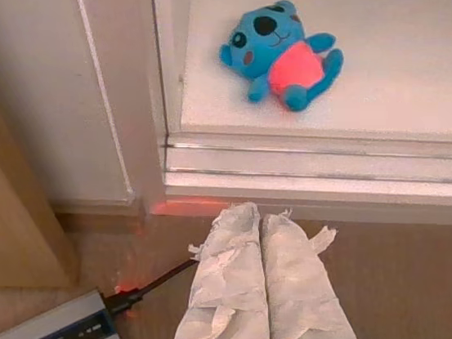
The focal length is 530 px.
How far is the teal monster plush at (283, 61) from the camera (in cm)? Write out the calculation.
Physical span ≈ 16.2 cm
Edges: (237, 25), (322, 92)
Apparent span = √((322 - 237)² + (92 - 25)²) = 108 px
Distance from the camera = focal length · physical span / apparent span = 530 · 16.2 / 108 = 79.5 cm
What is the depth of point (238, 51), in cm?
78.8
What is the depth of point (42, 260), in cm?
66.7
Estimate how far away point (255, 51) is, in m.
0.771
